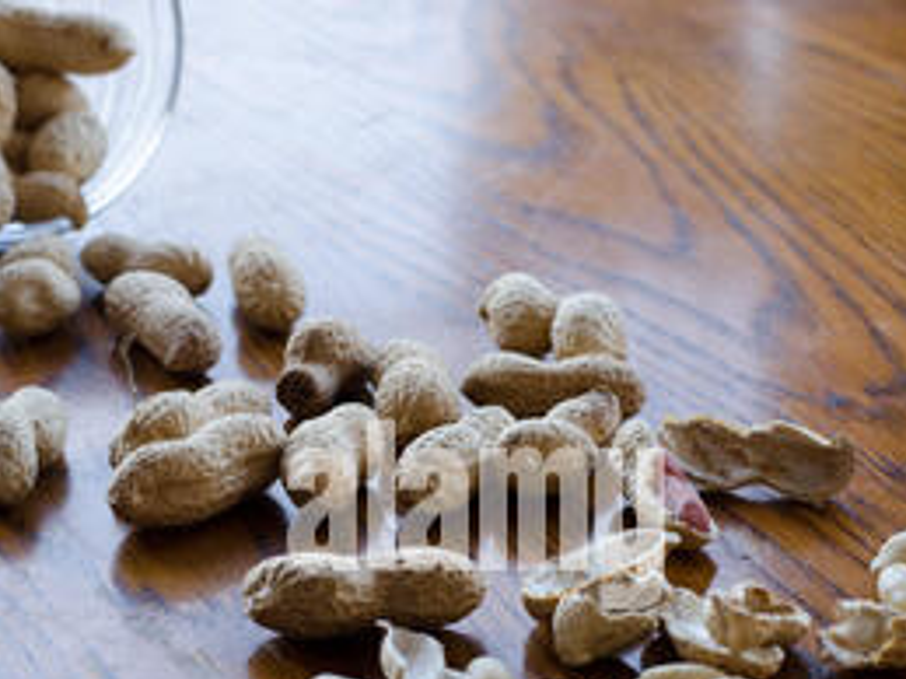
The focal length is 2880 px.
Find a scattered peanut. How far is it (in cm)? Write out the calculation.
Position in the image: (362, 593)
Opposite edges: (246, 596), (484, 586)
Apparent size = sqrt((484 - 246)**2 + (596 - 586)**2) = 238 px
Actual size ~ 4.1 cm
Distance from the camera = focal length * actual size / apparent size = 2880 * 4.1 / 238 = 49.6 cm
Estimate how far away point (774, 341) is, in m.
0.605
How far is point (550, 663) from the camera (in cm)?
49.5
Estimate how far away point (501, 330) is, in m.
0.601
